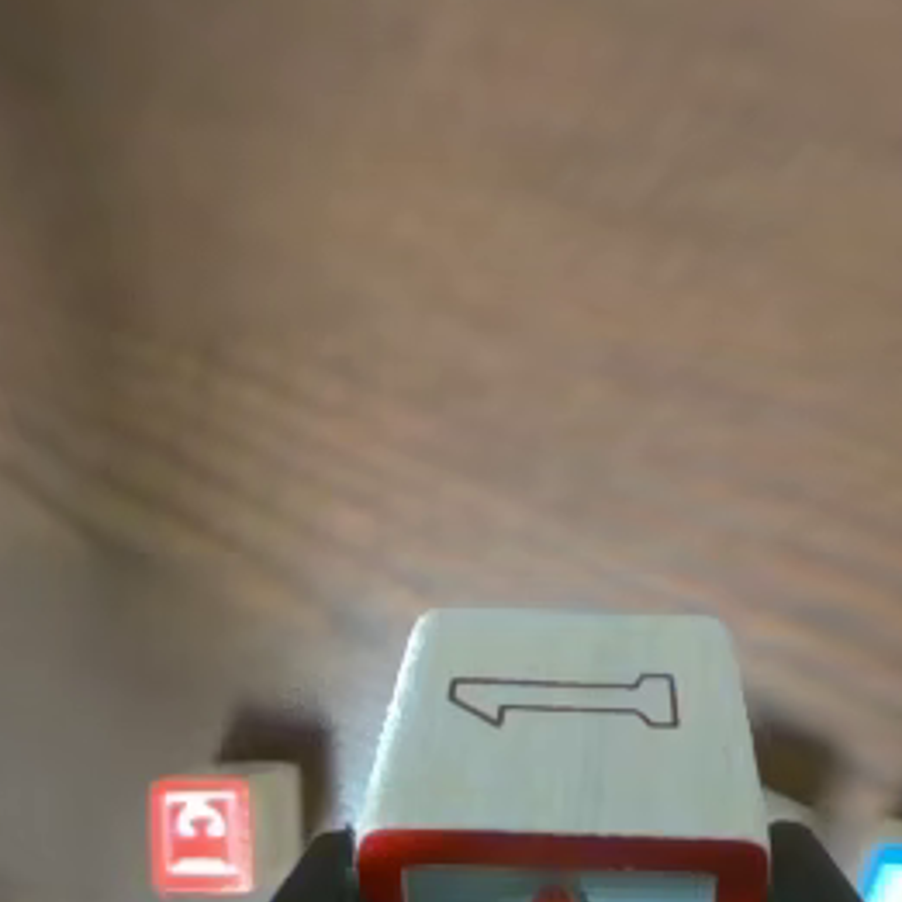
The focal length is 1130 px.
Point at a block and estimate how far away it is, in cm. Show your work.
Location: (565, 824)
Edge pixels: (356, 855), (764, 868)
Apparent span = sqrt((764 - 356)^2 + (868 - 855)^2) = 408 px
Real span: about 2.8 cm
Distance = focal length * real span / apparent span = 1130 * 2.8 / 408 = 7.8 cm
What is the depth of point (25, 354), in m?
0.36
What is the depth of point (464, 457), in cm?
32.0
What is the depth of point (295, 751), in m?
0.33
